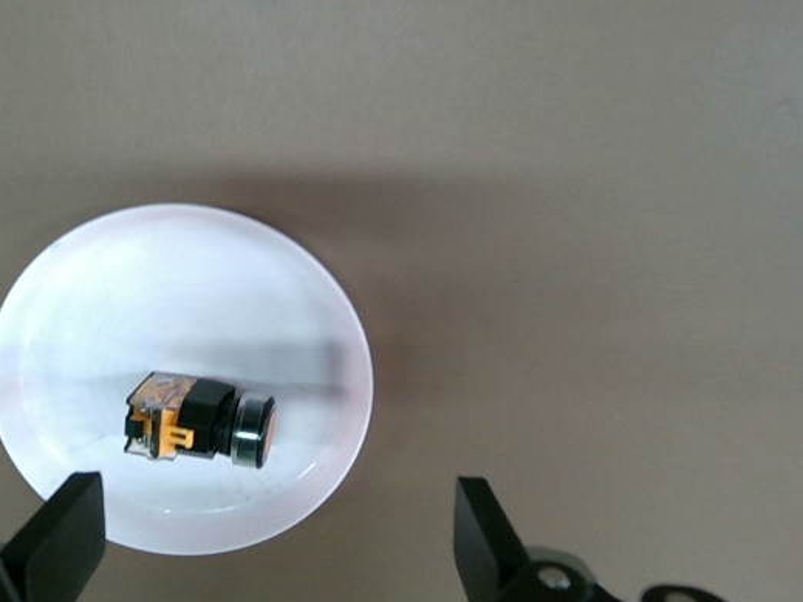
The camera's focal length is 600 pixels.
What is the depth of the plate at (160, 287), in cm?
28.8
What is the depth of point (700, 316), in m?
0.310
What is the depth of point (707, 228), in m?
0.298
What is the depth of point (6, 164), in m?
0.276
